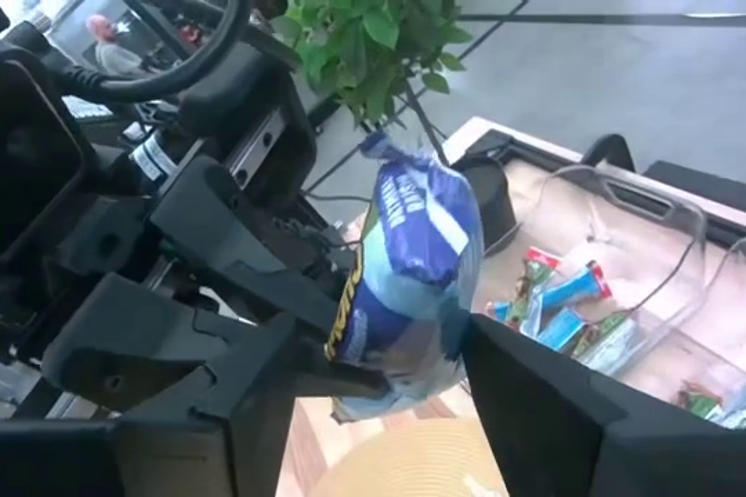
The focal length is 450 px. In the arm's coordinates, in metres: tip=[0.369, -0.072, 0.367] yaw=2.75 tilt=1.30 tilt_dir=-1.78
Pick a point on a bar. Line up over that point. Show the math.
Bar: at (415, 269)
Where the gripper would land: (383, 328)
Offset right in the image ≈ 0.018 m
Offset up in the image ≈ -0.009 m (measured in the arm's xy plane; from this camera angle, the point appears above the landing spot)
Image right, in the arm's axes = (cos(yaw), sin(yaw)) = (cos(2.75), sin(2.75)) = (-0.924, 0.382)
Image up, in the arm's axes = (-sin(yaw), cos(yaw)) = (-0.382, -0.924)
Move = offset right × image right + offset up × image up = 0.018 × (-0.924, 0.382) + (-0.009) × (-0.382, -0.924) = (-0.013, 0.015) m
Target = tip + move = (0.369, -0.072) + (-0.013, 0.015) = (0.356, -0.057) m
Distance to move = √((-0.013)² + 0.015²) = 0.01985 m
Lined up to begin with (within 0.02 m)? 0.01985 < 0.02, so yes
